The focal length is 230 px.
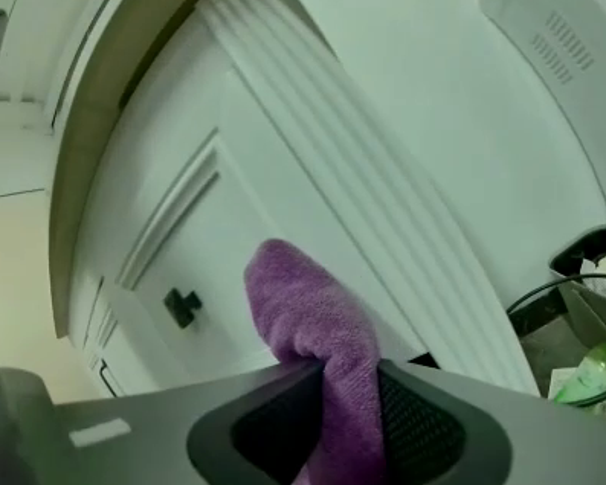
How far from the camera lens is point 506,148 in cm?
38.2

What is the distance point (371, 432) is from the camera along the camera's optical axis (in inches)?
3.28

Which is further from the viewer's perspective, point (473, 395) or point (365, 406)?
point (365, 406)

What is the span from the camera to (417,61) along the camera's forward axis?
43.0 centimetres

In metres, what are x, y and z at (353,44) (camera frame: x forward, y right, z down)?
(0.488, 0.102, -0.518)

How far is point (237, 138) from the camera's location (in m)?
0.142

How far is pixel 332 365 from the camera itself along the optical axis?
0.095 meters

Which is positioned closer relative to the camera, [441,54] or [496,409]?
[496,409]

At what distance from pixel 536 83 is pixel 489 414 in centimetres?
70.1

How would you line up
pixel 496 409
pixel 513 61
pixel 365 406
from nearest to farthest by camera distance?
pixel 496 409
pixel 365 406
pixel 513 61

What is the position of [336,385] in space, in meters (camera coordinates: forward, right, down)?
(0.093, 0.013, 0.064)

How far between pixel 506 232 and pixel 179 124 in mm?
638

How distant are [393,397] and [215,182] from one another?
0.166 metres

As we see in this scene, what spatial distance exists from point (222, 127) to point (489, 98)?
0.587 metres

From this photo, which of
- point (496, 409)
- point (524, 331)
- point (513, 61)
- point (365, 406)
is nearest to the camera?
point (496, 409)

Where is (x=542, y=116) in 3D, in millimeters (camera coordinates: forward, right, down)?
(317, 539, -313)

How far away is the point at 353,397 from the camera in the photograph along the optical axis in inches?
3.54

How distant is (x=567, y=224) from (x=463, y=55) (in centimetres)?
49.9

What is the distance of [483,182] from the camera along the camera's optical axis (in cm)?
42.5

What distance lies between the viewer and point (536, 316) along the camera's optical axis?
405 mm

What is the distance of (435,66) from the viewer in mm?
413

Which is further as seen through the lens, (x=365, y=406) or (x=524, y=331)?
(x=524, y=331)

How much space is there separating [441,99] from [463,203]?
25.9 centimetres
